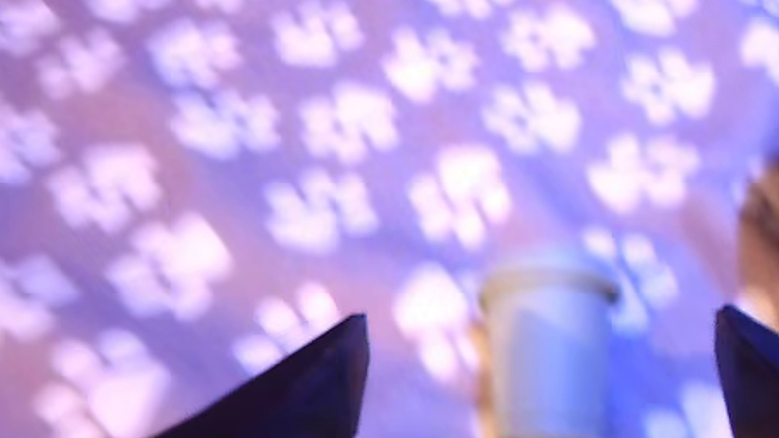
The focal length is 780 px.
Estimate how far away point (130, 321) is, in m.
0.22
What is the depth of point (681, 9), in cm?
28.9
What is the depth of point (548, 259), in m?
0.18
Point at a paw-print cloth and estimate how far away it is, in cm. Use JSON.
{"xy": [430, 7], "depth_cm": 30.1}
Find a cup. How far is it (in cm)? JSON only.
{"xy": [548, 297], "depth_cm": 18.0}
